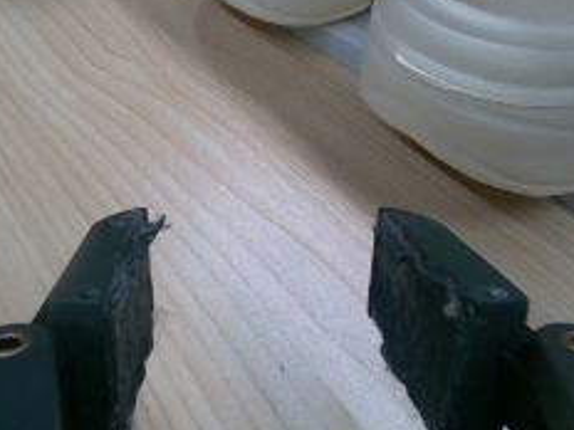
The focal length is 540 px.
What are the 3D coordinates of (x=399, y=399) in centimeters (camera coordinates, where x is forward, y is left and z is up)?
(15.0, -3.0, -5.0)

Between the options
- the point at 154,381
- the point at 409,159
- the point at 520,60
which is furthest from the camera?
the point at 409,159

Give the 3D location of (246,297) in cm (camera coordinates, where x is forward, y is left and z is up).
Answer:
(16.7, 1.3, -2.6)

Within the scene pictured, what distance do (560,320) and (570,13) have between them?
88 mm

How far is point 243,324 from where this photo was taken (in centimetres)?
16.2

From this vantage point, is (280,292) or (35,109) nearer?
(280,292)

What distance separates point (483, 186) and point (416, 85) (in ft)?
0.185

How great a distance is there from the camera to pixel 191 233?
0.181 metres

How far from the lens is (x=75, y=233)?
0.598 feet

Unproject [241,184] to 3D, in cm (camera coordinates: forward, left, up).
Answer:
(19.1, 1.7, 1.1)

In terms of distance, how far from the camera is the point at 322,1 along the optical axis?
0.666 feet

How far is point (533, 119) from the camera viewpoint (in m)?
0.140

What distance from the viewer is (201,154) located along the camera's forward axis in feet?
0.655

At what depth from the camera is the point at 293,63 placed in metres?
0.224

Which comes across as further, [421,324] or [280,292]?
[280,292]

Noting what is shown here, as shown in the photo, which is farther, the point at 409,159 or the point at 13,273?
the point at 409,159

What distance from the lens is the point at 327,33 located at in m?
0.218

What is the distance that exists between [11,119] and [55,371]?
0.616 feet

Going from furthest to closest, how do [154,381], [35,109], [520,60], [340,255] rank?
[35,109] > [340,255] > [154,381] > [520,60]

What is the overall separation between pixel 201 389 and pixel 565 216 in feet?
0.408

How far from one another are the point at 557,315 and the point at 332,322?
0.206ft

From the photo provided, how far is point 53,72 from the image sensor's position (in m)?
0.229

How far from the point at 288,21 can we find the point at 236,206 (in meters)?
0.076
